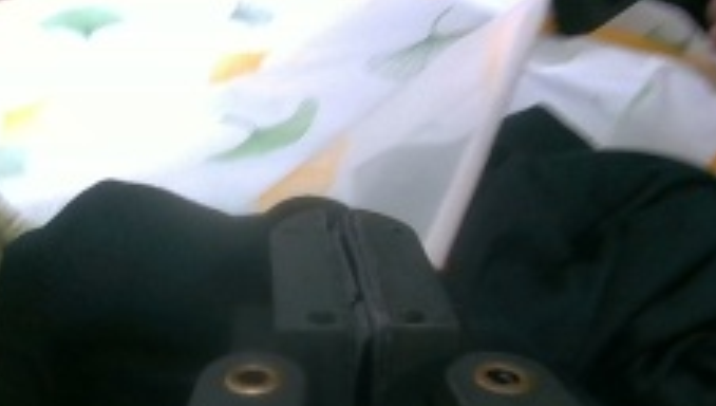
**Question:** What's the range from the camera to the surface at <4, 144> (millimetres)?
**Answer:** Around 325 millimetres.

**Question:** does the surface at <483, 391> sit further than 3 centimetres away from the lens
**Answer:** yes

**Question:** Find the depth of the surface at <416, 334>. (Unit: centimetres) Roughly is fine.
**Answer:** 8 centimetres or so.

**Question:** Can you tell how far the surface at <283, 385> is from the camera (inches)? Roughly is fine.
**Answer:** The surface at <283, 385> sits about 3 inches away.

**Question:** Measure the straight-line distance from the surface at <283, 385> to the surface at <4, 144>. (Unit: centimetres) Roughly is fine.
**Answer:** Straight line: 31 centimetres.

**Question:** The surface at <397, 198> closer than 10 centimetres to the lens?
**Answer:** no

